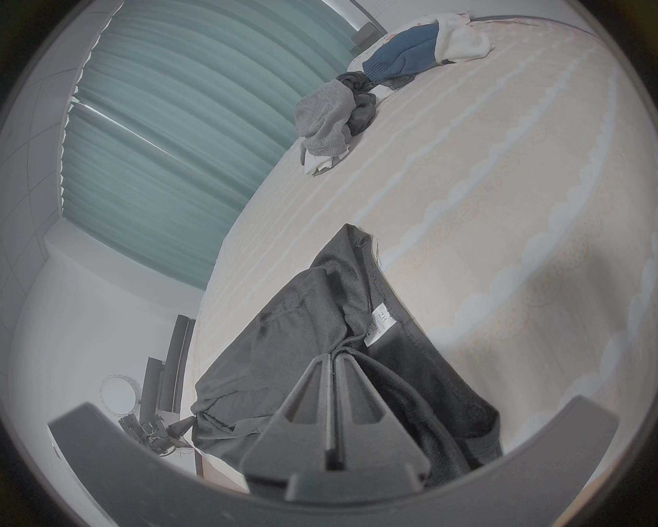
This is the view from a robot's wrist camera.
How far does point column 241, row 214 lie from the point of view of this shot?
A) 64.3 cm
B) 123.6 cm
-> B)
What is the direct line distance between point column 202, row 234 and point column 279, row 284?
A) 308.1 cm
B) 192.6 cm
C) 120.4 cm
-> B)
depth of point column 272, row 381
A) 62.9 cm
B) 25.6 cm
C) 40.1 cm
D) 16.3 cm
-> D)
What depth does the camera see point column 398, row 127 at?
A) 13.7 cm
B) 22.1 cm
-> B)
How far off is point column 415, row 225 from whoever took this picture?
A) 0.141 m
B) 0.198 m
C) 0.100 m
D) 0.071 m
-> A)
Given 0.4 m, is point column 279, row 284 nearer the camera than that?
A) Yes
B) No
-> A)
